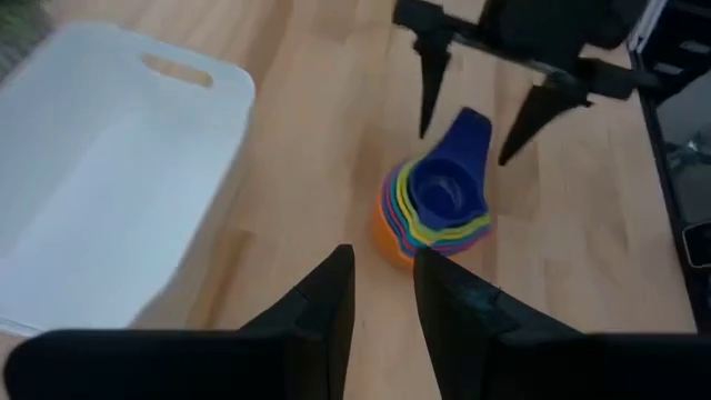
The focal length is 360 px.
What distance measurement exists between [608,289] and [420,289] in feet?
1.087

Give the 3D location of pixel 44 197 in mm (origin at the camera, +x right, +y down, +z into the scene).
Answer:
(-237, -5, 269)

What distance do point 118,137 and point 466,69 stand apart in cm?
38.0

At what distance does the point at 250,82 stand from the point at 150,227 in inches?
5.36

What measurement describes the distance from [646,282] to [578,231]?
7.9 centimetres

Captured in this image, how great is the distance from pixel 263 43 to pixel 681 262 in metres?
0.496

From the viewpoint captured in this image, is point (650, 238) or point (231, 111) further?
point (650, 238)

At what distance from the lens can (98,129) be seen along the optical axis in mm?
302

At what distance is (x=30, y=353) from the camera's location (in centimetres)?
3.5

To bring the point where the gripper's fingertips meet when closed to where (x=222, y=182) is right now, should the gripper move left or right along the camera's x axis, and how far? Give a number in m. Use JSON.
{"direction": "left", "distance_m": 0.105}

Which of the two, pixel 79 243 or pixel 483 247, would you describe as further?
pixel 483 247

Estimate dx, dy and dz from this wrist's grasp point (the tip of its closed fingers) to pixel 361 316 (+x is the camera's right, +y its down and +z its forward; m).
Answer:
(-0.007, 0.069, 0.172)

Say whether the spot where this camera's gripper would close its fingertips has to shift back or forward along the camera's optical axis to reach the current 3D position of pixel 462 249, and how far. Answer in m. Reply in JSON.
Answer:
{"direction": "forward", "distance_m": 0.160}

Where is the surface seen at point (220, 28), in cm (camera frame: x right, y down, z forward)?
(-15.0, -19.2, 39.1)

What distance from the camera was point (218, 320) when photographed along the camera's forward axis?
0.850 feet

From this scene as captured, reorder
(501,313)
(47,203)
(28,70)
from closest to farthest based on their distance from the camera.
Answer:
1. (501,313)
2. (28,70)
3. (47,203)

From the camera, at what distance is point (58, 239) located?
10.23 inches

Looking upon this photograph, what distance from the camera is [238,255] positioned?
0.284m

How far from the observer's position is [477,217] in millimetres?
265

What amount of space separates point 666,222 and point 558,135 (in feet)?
0.482

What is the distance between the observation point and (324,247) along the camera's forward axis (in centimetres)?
30.1

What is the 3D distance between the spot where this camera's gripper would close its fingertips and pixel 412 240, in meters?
0.151

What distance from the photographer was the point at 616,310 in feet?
1.084

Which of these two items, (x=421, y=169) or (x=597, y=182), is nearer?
(x=421, y=169)

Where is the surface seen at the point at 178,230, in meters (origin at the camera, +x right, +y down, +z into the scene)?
(-0.141, 0.021, 0.281)

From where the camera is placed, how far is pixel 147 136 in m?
0.312

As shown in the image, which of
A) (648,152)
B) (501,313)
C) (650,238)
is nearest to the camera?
(501,313)
